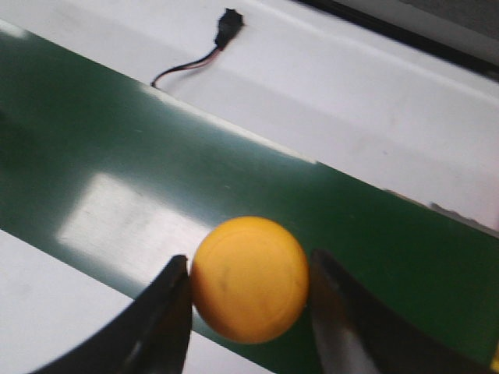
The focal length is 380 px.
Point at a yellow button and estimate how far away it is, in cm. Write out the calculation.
Pixel: (250, 265)
Endpoints: (249, 216), (249, 343)
Size in the image = 343 - 216 = 127 px
Real size ≈ 3.5 cm
Distance from the camera = focal length × real size / size in the image = 380 × 3.5 / 127 = 10.5 cm
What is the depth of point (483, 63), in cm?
37.7
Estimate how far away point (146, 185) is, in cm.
28.7
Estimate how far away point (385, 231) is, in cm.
27.0
